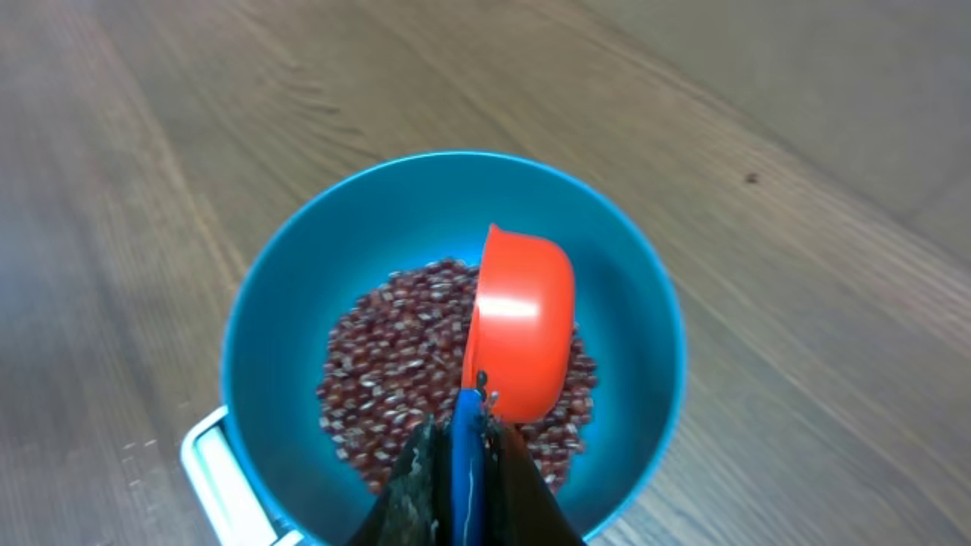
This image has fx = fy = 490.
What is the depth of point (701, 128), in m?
0.382
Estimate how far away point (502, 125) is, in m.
0.383
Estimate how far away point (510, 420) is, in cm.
15.4
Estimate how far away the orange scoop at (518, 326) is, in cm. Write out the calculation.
True size ≈ 3.0 cm
Opposite edges: (472, 318), (571, 335)
Apparent size = √((571 - 472)² + (335 - 318)²) = 100 px
Distance = focal length · true size / apparent size = 490 · 3.0 / 100 = 14.7 cm
